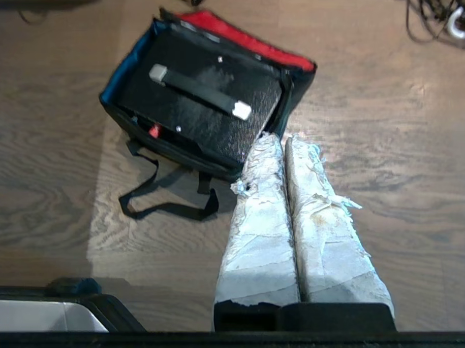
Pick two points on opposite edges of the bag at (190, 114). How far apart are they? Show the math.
Physical span ≈ 45.5 cm
Edge pixels: (133, 218), (238, 29)
Apparent span = √((238 − 133)² + (218 − 29)²) = 216 px
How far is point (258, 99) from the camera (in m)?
0.540
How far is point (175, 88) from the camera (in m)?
0.541
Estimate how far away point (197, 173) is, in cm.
65.0
